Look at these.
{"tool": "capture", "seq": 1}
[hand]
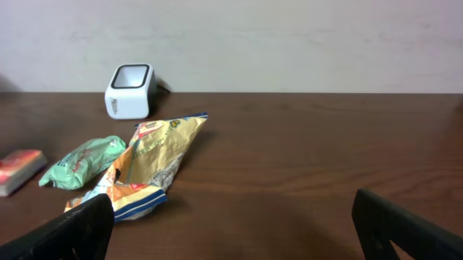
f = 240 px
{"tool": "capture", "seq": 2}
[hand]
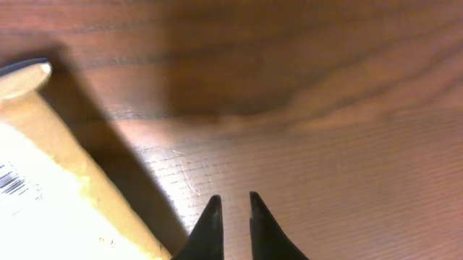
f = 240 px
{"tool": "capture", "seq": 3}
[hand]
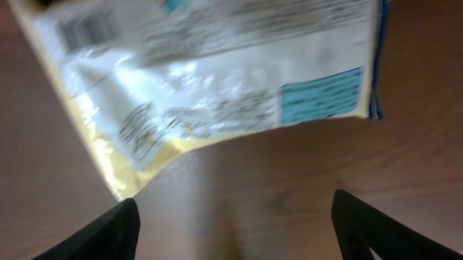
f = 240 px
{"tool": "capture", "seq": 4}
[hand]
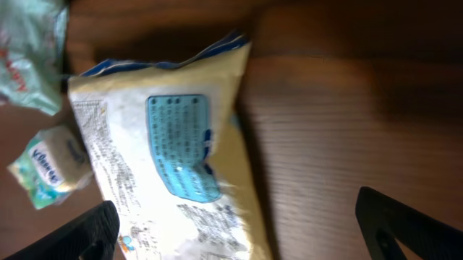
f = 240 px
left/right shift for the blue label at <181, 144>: 0.024 metres to the left.
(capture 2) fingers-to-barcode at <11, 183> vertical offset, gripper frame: 0.002 metres up.
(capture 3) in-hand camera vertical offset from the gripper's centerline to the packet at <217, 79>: 0.030 metres up.
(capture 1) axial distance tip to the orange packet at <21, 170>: 0.198 metres.
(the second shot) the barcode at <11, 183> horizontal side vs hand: Left.
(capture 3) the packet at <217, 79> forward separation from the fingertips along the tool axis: 0.109 metres.
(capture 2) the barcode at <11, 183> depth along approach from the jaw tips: 0.017 metres.
